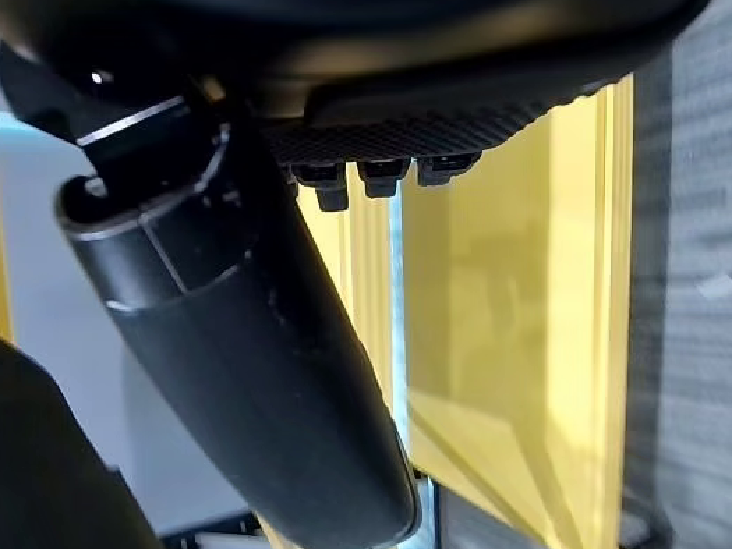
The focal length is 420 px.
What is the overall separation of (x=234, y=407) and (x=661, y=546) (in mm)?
936

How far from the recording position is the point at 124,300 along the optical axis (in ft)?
0.207

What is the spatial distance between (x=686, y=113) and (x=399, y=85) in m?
0.840

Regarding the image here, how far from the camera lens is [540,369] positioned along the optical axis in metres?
0.685

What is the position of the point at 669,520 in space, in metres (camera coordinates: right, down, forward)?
(0.517, 0.421, 0.723)

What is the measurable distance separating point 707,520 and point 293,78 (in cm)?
92.7

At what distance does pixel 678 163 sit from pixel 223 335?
2.822ft

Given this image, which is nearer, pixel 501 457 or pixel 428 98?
pixel 428 98

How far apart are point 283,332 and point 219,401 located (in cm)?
1.8

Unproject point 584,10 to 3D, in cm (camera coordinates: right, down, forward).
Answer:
(2.8, -3.4, 6.0)

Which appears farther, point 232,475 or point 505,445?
point 505,445

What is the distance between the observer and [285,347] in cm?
7.0

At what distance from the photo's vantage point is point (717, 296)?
680 mm

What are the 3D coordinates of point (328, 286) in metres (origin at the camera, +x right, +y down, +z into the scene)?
(-0.007, 0.002, 0.080)

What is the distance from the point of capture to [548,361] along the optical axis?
2.203 ft

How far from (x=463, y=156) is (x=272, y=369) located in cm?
6.9

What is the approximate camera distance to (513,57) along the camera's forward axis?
6.5 cm

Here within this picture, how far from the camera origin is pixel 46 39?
0.166ft

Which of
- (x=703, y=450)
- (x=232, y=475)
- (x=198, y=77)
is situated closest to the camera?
(x=198, y=77)

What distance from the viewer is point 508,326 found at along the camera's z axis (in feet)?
2.435

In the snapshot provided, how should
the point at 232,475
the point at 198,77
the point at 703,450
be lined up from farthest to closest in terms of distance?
1. the point at 703,450
2. the point at 232,475
3. the point at 198,77

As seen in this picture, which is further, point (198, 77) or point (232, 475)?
point (232, 475)

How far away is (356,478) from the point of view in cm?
8.6
